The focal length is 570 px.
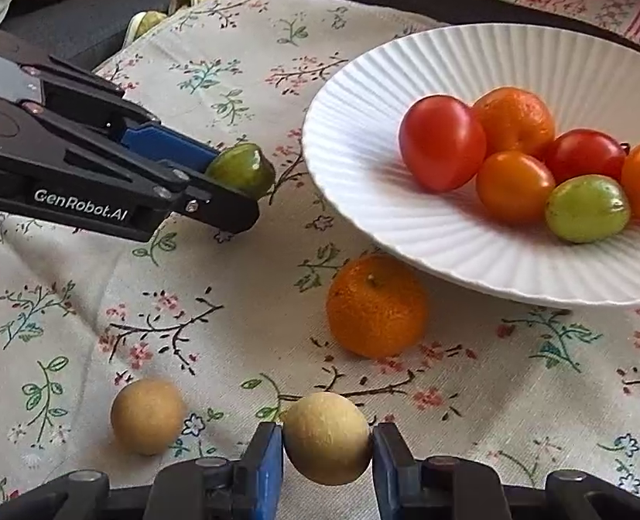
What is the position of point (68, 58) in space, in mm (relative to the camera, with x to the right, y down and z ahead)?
(-218, -179, 449)

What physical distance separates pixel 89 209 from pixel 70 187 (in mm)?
11

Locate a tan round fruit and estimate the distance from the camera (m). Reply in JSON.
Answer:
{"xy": [327, 438], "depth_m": 0.137}

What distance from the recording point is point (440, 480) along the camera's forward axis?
10.3 cm

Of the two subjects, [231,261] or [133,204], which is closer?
[133,204]

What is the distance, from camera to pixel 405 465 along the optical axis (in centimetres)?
11.1

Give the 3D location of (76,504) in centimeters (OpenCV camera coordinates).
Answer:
(-3.8, 3.7, 7.8)

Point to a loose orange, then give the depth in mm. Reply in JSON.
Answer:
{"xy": [378, 306], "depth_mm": 196}

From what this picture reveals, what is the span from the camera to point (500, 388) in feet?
0.625

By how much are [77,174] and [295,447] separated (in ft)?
0.333

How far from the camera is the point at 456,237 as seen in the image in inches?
8.59

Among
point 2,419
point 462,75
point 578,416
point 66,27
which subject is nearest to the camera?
point 578,416

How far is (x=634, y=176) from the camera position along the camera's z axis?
0.210 meters

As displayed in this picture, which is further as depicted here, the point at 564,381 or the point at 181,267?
the point at 181,267

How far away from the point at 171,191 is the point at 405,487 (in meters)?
0.144

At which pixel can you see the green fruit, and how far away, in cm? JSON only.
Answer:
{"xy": [244, 167], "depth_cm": 24.9}

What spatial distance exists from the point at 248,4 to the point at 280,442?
15.80 inches

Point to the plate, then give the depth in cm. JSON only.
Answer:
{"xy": [370, 104], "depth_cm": 27.9}

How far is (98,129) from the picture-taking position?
0.237 m

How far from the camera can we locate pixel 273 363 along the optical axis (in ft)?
0.707

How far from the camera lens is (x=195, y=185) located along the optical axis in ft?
0.743
